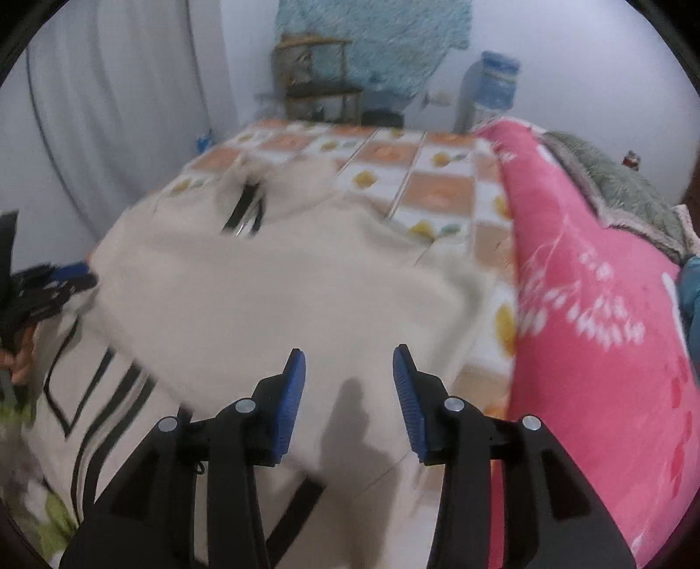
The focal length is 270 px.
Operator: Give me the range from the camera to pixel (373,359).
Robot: The camera is 17.6 cm from pixel (373,359).
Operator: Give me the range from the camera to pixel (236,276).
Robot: The camera is 22.7 cm from pixel (236,276).
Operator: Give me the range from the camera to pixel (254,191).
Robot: The camera is 27.3 cm from pixel (254,191).
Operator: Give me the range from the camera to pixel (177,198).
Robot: The camera is 32.9 cm from pixel (177,198).
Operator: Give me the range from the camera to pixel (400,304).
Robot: The camera is 20.1 cm from pixel (400,304).
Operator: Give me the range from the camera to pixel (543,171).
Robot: The camera is 32.7 cm from pixel (543,171).
